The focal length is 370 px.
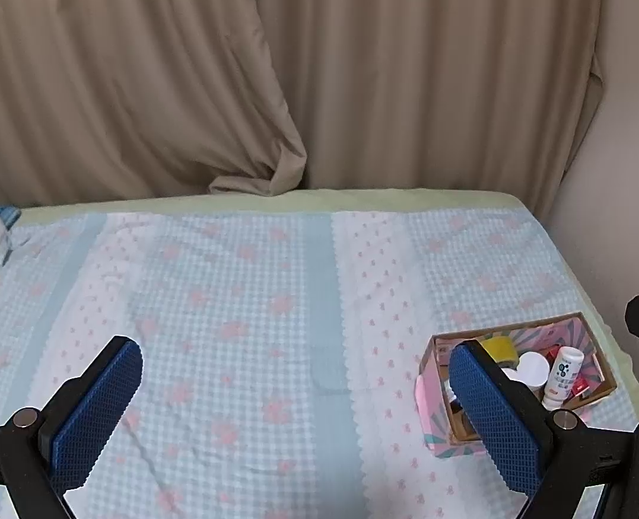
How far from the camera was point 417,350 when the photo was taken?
24.36 inches

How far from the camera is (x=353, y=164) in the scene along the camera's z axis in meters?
0.971

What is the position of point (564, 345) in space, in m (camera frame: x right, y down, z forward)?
(0.442, 0.157, 0.536)

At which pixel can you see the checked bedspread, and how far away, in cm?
(238, 290), 72.3 cm

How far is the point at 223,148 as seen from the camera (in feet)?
2.887

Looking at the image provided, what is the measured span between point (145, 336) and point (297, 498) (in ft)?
1.336

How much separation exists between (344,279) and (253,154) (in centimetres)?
39.6

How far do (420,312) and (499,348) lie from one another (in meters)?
0.194

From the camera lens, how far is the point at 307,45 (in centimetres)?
76.4

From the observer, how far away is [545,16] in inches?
25.37

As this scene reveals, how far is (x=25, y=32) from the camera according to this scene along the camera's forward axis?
0.601 metres

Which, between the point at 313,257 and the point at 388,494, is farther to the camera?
the point at 313,257

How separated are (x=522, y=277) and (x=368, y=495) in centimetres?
57.0

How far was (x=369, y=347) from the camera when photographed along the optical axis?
2.049 feet

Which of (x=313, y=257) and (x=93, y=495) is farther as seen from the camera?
(x=313, y=257)

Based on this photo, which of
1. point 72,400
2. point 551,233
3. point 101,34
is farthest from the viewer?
point 551,233

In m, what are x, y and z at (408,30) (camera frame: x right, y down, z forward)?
(0.222, -0.542, 0.730)

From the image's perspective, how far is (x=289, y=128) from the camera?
2.689 ft
